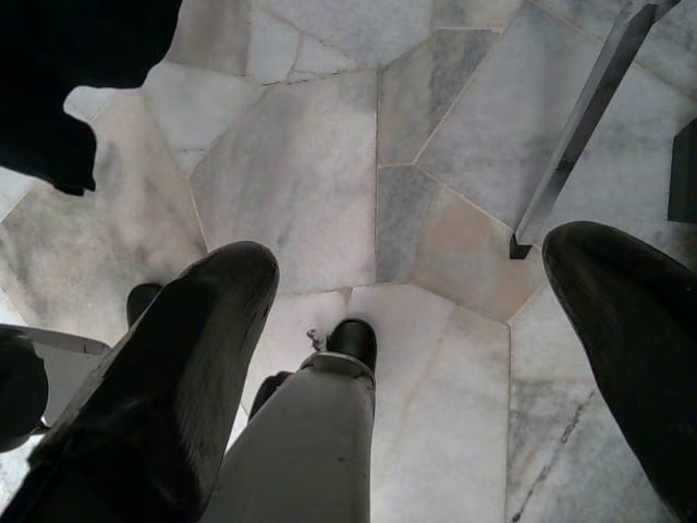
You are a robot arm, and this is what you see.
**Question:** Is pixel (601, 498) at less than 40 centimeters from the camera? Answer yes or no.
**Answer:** No.

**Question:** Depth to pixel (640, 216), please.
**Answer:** Approximately 62.7 centimeters.

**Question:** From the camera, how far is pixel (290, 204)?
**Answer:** Approximately 65.6 centimeters.

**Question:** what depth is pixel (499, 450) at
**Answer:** Approximately 63.8 centimeters.

